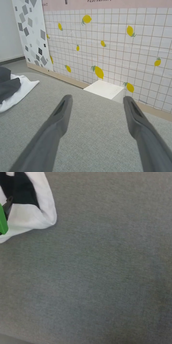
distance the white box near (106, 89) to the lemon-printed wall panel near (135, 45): 32.5 centimetres
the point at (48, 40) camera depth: 120.2 centimetres
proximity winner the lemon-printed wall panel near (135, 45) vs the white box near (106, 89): the lemon-printed wall panel
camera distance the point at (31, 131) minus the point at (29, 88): -16.9 centimetres
